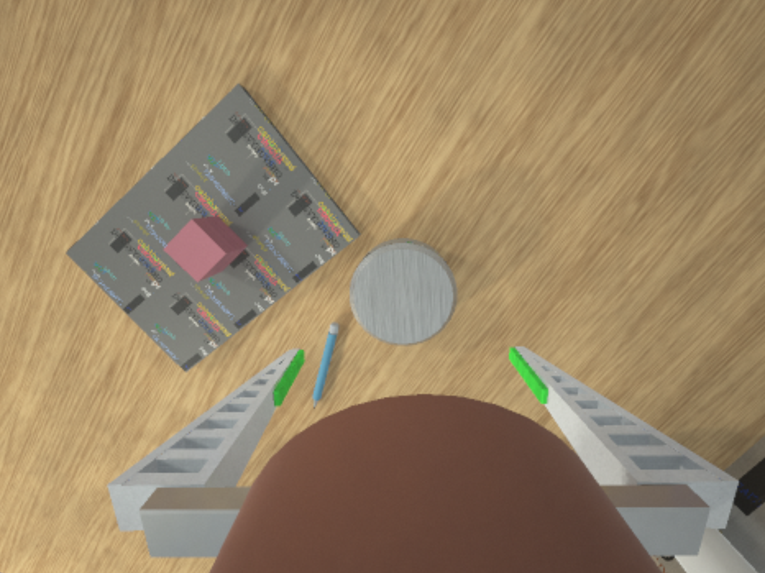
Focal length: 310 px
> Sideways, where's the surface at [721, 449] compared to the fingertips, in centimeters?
31.2 centimetres to the right
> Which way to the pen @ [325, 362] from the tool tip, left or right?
Left
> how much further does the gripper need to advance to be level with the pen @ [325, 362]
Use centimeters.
13.3 centimetres
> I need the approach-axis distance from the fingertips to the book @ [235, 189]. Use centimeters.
13.2 centimetres
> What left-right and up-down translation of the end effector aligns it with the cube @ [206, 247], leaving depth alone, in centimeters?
14.4 centimetres to the left, 3.2 centimetres up
